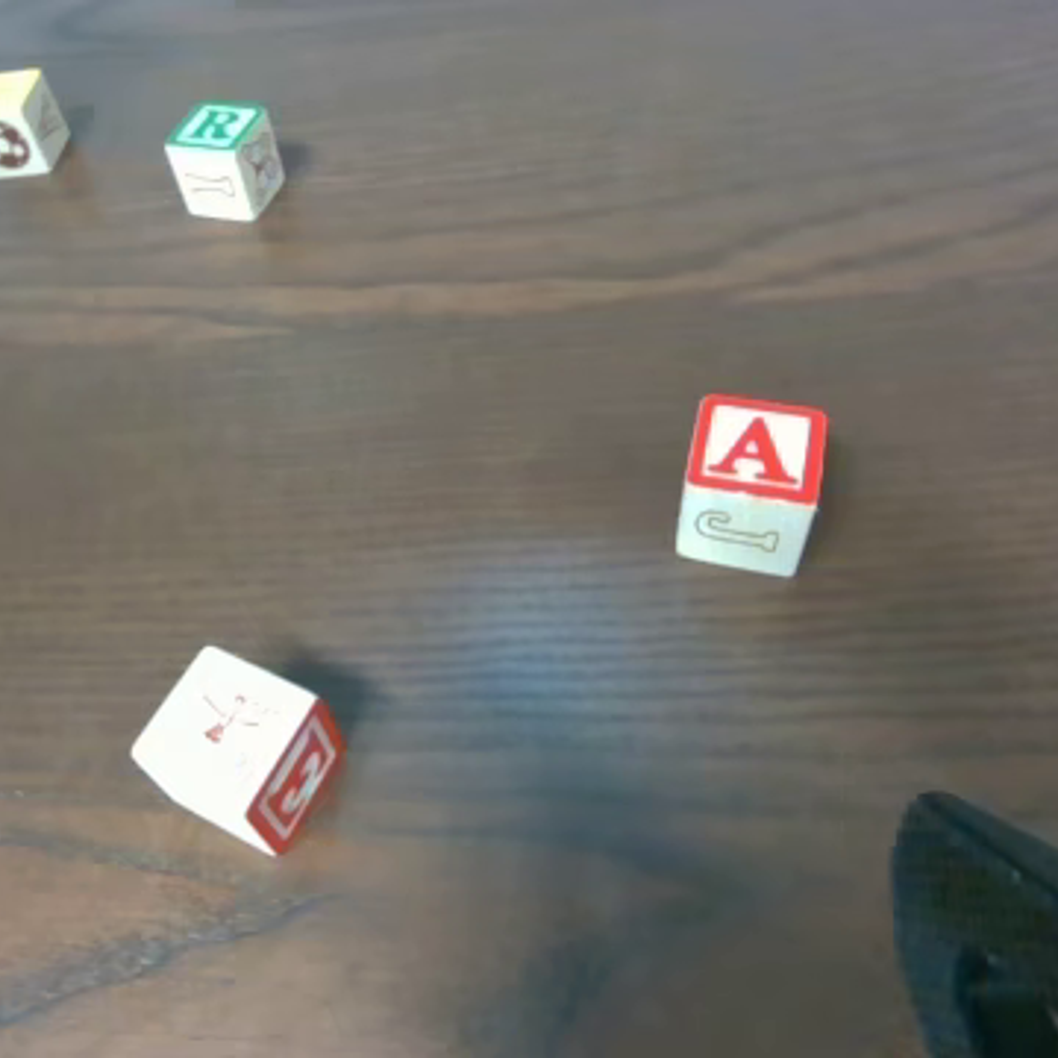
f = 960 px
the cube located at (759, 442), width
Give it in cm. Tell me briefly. The estimated width of the cube located at (759, 442) is 2.8 cm.
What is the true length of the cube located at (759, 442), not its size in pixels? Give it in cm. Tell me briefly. Measured end to end, the cube located at (759, 442) is approximately 4.0 cm.
